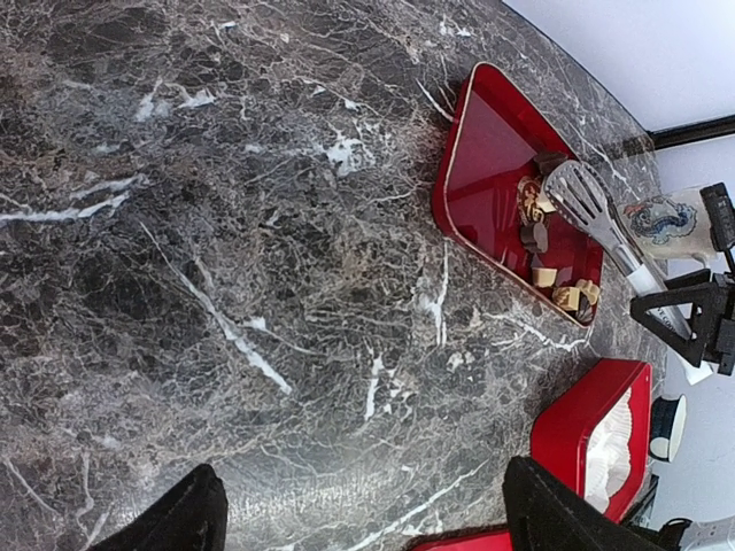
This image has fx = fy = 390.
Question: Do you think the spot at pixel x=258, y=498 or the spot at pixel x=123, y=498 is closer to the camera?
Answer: the spot at pixel x=123, y=498

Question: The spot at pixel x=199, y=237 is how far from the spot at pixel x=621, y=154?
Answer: approximately 0.58 m

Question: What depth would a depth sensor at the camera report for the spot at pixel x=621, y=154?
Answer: approximately 0.48 m

